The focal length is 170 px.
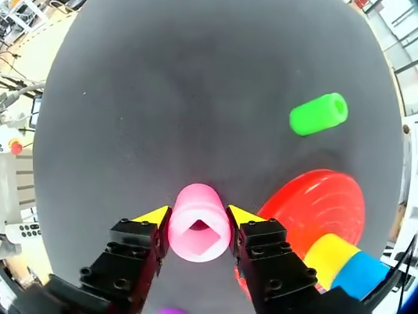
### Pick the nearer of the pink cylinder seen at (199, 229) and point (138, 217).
The pink cylinder seen at (199, 229)

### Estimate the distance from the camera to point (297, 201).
11.7 cm

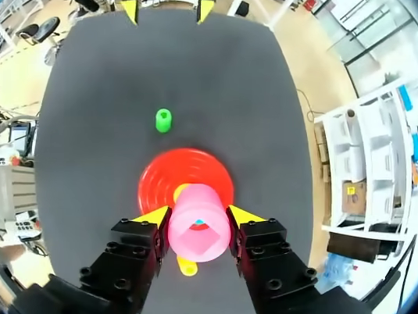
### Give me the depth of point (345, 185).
116.4 cm

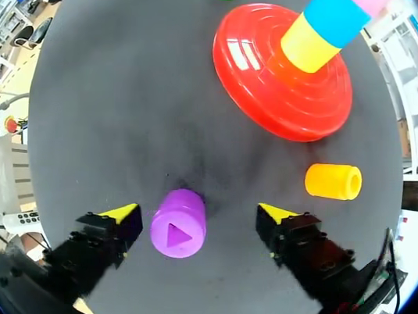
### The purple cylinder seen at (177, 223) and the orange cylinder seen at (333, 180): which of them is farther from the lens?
The orange cylinder

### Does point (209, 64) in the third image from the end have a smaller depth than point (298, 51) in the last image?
No

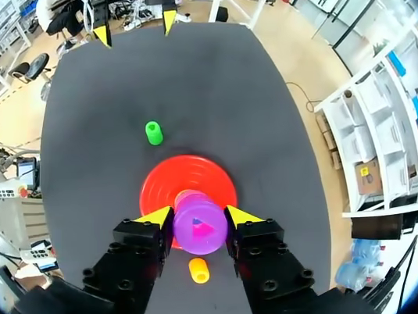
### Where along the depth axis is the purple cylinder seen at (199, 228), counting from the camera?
7.8 cm

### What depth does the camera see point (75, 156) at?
26.8 cm

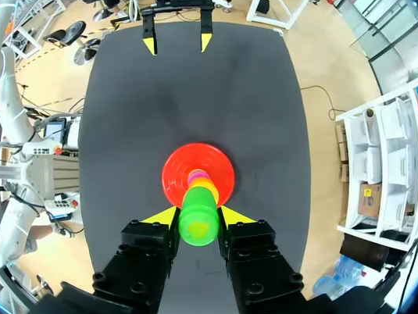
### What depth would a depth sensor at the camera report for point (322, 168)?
118.5 cm

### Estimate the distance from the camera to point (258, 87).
43.1 cm

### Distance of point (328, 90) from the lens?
126.8 cm

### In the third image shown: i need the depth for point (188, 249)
8.0 cm

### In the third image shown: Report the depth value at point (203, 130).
13.4 cm

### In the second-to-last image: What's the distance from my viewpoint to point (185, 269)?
25.9 cm

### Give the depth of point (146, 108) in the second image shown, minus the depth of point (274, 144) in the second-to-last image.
-5.9 cm

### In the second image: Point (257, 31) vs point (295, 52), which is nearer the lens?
Point (257, 31)

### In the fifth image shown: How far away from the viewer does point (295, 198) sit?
41.7 cm

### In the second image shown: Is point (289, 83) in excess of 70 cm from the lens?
No

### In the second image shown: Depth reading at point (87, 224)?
23.3 cm

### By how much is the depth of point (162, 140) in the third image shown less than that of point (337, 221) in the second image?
96.7 cm

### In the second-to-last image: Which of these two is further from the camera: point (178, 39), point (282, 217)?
Point (178, 39)

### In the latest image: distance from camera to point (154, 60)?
41.0 cm

